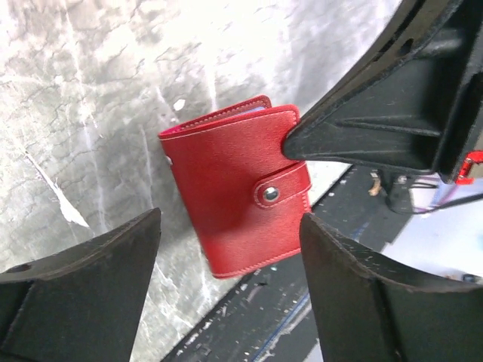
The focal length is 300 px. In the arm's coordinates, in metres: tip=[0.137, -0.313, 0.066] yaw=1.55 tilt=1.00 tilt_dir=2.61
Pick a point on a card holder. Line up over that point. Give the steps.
Card holder: at (244, 192)
Going straight down, the gripper lands at: (192, 208)
Error right in the picture ≈ 0.023 m
Error up in the picture ≈ 0.010 m
Picture right, in the arm's axes = (cos(yaw), sin(yaw)) = (cos(1.55), sin(1.55)) = (0.021, 1.000)
Picture up, in the arm's axes = (-sin(yaw), cos(yaw)) = (-1.000, 0.021)
Move = error right * picture right + error up * picture up = 0.023 * (0.021, 1.000) + 0.010 * (-1.000, 0.021) = (-0.010, 0.023) m
Goal = tip + move = (0.137, -0.313) + (-0.010, 0.023) = (0.127, -0.290) m
Distance to move = sqrt((-0.010)^2 + 0.023^2) = 0.025 m
Lined up already (within 0.02 m)? 0.025 >= 0.02, so no
